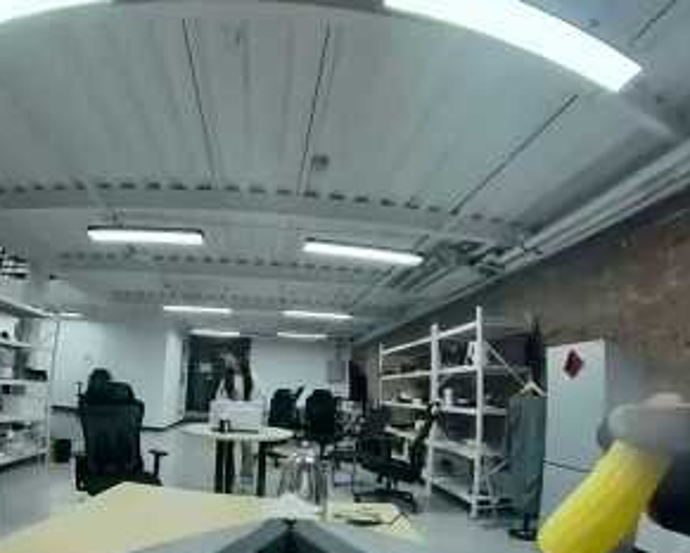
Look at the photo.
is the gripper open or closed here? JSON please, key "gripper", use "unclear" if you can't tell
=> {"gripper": "unclear"}
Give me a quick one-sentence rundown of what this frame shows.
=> An office or workshop space with desks, black chairs, white shelving and a person standing at a round table, with a yellow object held up close on the right.
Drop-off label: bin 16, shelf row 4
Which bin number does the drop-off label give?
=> Bin 16
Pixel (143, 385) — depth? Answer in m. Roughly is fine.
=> 4.5
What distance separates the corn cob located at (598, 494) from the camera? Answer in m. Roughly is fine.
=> 0.2
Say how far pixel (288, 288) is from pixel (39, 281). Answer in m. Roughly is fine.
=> 3.5
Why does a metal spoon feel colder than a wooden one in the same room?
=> Metal conducts heat away from your hand faster than wood does.
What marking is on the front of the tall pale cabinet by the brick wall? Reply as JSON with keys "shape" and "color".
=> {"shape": "diamond", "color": "red"}
